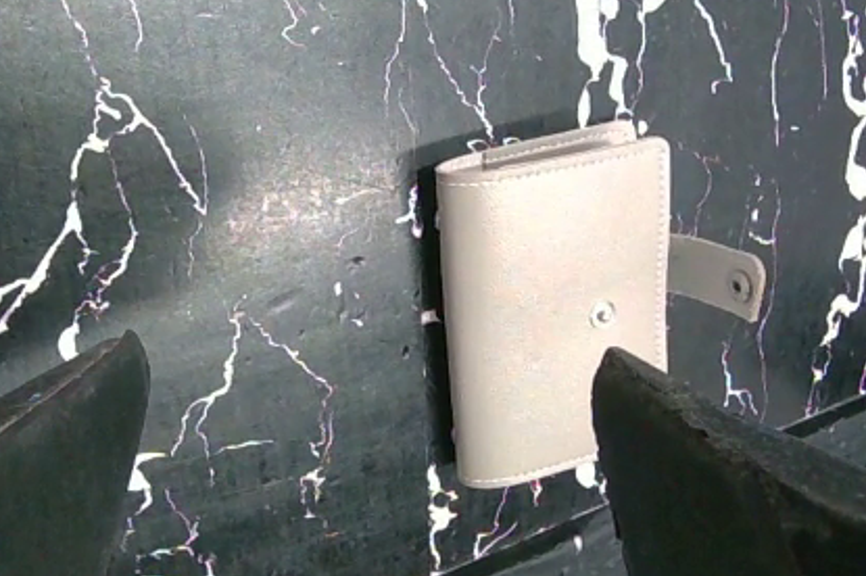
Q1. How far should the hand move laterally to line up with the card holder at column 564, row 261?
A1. Something like 2.2 inches right.

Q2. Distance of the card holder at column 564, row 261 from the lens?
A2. Maybe 9.5 inches.

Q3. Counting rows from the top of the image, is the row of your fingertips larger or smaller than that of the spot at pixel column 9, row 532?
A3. The row number is smaller for the fingertips.

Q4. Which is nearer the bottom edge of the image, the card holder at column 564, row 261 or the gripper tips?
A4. The gripper tips are closer to the bottom edge than the card holder at column 564, row 261.

